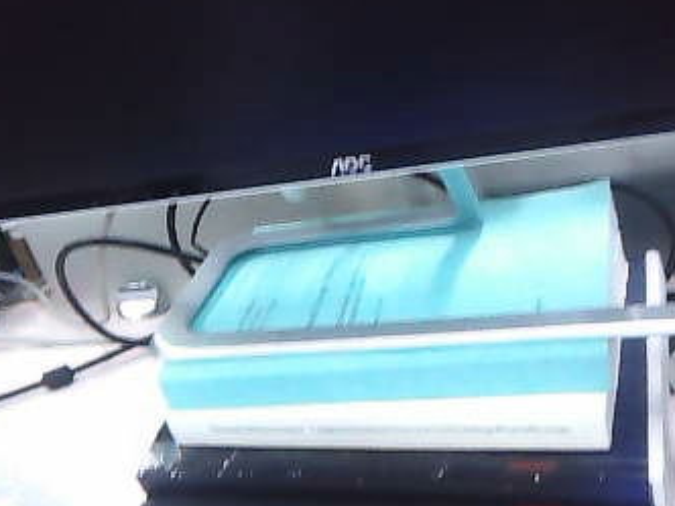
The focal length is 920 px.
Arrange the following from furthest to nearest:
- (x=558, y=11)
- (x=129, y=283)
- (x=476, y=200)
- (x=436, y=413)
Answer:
(x=129, y=283), (x=476, y=200), (x=436, y=413), (x=558, y=11)

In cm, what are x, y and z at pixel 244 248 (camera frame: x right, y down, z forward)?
(-6.5, -0.3, 64.6)

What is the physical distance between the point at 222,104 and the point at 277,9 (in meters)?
0.063

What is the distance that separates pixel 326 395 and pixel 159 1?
0.743 ft

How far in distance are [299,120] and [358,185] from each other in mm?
140

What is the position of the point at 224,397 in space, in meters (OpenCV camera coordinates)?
(-0.065, 0.083, 0.528)

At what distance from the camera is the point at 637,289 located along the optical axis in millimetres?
528

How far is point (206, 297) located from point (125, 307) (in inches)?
9.56

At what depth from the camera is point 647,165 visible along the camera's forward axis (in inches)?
25.20

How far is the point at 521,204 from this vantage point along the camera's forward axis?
60.1cm

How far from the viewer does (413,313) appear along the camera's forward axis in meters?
0.519

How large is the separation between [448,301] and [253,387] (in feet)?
0.395

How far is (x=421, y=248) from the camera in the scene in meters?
0.583

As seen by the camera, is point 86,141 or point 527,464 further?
point 86,141

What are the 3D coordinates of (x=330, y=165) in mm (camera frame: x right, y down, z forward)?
(-4, -48, 507)

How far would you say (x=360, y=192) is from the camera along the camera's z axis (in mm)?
632

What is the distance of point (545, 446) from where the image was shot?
466 mm

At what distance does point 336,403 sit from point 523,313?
0.372 feet

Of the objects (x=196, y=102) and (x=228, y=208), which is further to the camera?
(x=228, y=208)

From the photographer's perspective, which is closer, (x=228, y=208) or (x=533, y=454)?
(x=533, y=454)

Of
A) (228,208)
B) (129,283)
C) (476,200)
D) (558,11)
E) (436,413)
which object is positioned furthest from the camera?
(129,283)

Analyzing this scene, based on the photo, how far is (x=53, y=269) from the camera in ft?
2.718

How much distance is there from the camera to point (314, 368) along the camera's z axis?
50.3cm
